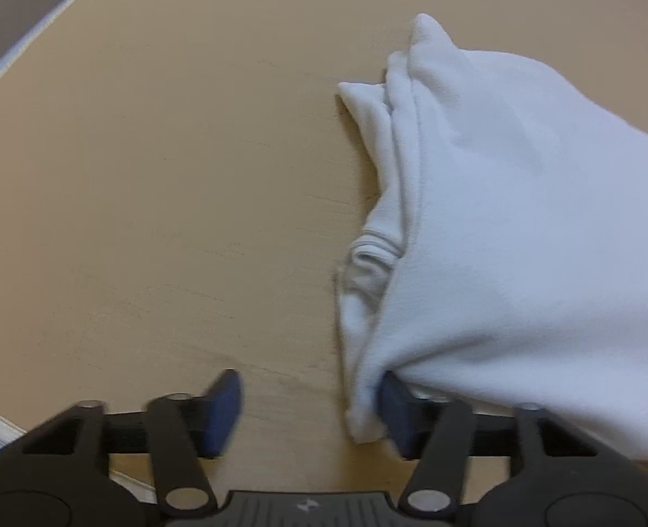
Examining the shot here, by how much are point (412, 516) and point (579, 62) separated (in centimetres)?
44.4

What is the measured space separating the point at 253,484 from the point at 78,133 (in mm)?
233

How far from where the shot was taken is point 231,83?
25.6 cm

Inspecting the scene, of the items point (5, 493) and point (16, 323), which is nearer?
point (5, 493)

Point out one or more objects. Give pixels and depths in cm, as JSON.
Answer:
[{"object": "tan worktop", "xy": [129, 159], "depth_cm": 22.2}]

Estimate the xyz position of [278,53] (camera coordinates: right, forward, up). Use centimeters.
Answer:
(-3.3, 27.5, 15.3)

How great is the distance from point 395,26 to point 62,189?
0.927ft

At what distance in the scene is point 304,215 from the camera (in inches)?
8.44

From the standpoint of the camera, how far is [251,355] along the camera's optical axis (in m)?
0.180

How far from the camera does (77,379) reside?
0.542 feet

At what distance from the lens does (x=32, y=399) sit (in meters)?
0.157

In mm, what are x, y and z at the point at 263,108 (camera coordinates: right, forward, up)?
(-38, 247, 97)

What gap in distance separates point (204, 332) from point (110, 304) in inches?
1.99

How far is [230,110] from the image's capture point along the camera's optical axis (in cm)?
24.4

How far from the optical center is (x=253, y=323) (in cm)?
18.7

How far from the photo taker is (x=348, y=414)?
0.542 feet

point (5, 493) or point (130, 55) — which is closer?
point (5, 493)

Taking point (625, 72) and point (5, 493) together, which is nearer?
point (5, 493)
